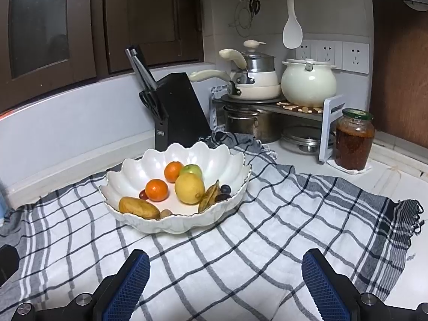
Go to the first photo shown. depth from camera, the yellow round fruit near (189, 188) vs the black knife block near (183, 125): closer
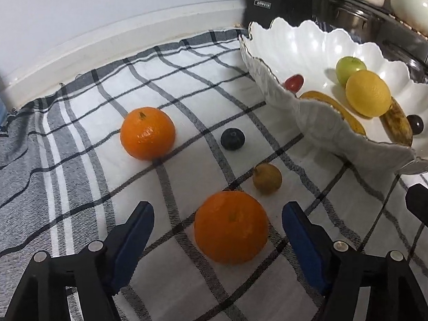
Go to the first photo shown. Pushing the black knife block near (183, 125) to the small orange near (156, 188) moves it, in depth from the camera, closer
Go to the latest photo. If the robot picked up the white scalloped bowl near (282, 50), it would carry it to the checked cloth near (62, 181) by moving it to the left in the frame.
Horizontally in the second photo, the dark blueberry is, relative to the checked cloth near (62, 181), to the right.
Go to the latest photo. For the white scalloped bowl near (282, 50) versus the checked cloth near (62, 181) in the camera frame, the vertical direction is up.
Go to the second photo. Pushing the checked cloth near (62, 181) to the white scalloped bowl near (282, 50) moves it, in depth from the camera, farther
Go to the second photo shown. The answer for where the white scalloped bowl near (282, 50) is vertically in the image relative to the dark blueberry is up.
